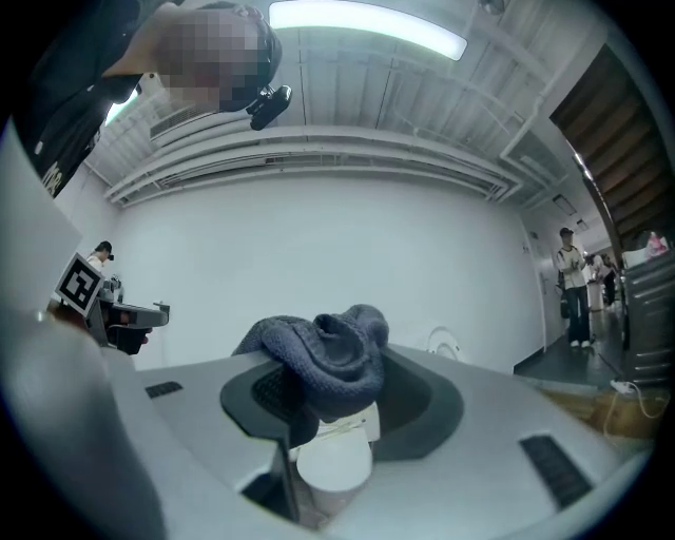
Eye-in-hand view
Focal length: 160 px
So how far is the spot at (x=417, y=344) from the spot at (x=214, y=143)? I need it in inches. Just about 96.4 in.
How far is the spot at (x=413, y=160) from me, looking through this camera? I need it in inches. 54.1 in, roughly.
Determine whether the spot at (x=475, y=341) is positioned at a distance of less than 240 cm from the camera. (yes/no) yes
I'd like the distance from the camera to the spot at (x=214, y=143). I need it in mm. It's roughly 993 mm from the lens.
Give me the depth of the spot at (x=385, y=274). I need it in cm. 123.0 cm from the camera.
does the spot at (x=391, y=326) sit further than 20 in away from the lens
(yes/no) yes
